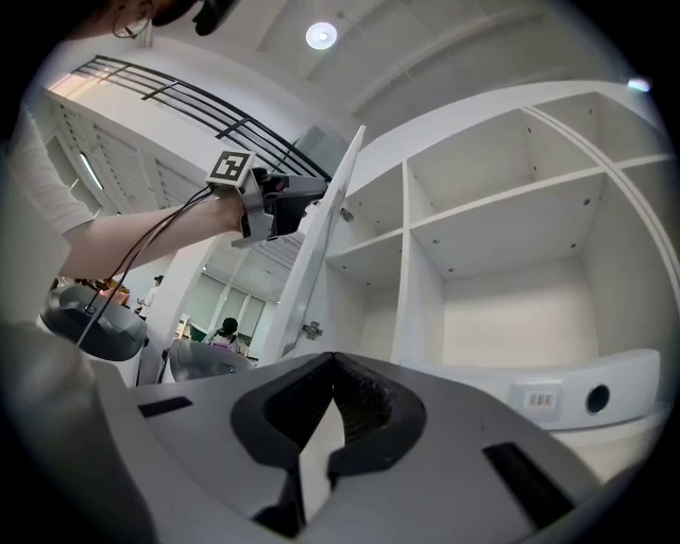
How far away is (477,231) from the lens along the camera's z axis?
243mm

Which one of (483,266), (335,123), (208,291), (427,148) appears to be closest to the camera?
(483,266)

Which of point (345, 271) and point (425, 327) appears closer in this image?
point (425, 327)

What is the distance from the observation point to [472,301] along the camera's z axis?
1.132ft

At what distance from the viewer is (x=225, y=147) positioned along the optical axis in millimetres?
1268

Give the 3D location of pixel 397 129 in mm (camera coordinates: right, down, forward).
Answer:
(666, -1605, 1377)

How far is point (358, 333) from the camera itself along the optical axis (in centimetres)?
55.2

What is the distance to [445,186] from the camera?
1.523 ft

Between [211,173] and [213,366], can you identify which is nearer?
[211,173]

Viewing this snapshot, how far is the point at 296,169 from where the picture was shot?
7.024ft

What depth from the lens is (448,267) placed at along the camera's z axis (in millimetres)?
366

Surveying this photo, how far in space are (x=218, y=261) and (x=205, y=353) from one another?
151.99 inches

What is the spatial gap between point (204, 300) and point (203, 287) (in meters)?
0.410

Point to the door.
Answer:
[318,239]

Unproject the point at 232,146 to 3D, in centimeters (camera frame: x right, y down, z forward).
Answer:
(-136.8, -163.4, 152.3)

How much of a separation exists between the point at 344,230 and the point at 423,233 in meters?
0.343

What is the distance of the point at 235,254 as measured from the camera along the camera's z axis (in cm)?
306.5

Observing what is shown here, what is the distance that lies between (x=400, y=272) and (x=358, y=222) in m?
0.315
